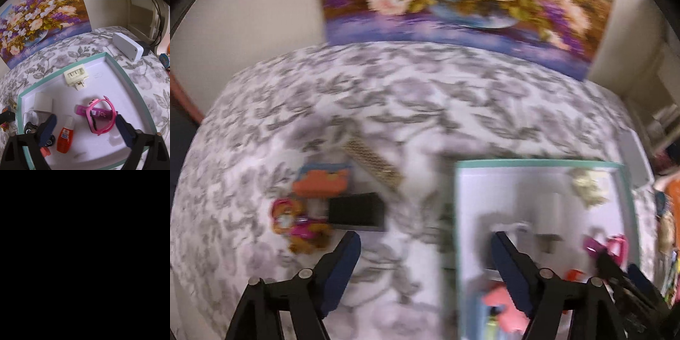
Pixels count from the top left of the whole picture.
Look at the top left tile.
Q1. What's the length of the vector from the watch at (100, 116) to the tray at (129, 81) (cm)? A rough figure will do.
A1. Roughly 9 cm in a straight line.

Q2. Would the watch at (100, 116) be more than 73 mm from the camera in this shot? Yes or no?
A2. yes

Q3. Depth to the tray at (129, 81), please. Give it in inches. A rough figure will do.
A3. It's about 6 in away.

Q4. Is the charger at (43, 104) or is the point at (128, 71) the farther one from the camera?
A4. That's the point at (128, 71).

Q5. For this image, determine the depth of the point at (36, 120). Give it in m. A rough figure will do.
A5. It's roughly 0.16 m from the lens.

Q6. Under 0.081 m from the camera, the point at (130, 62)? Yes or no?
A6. no

